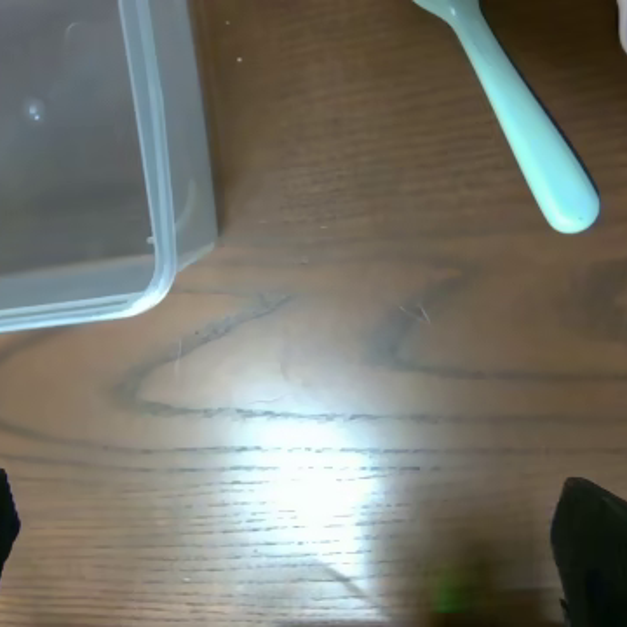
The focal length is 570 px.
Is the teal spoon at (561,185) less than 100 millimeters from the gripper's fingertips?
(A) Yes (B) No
B
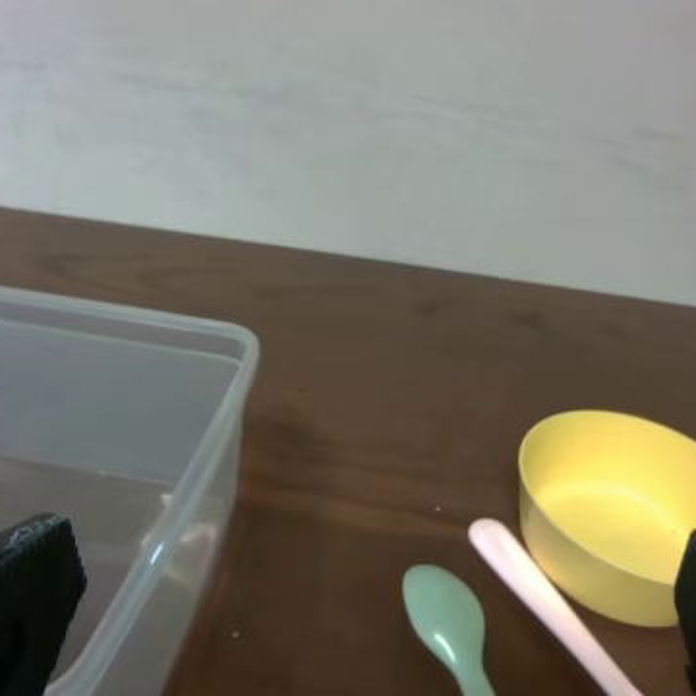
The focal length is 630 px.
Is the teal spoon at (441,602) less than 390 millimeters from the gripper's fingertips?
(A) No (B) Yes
B
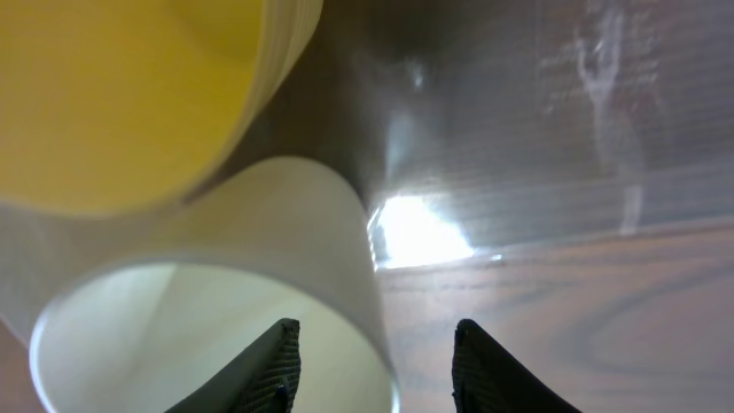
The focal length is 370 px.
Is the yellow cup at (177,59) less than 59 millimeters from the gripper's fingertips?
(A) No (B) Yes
A
